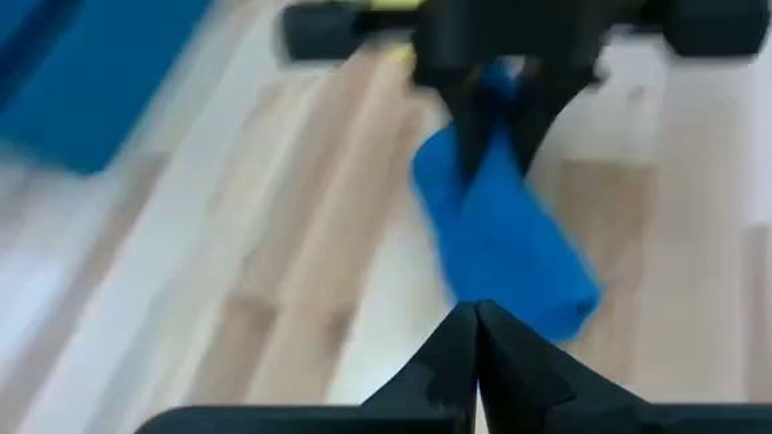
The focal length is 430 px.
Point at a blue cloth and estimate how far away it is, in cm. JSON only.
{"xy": [512, 262], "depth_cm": 19.3}
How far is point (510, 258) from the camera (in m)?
0.193
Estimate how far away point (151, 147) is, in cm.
31.5
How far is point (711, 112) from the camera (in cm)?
23.1
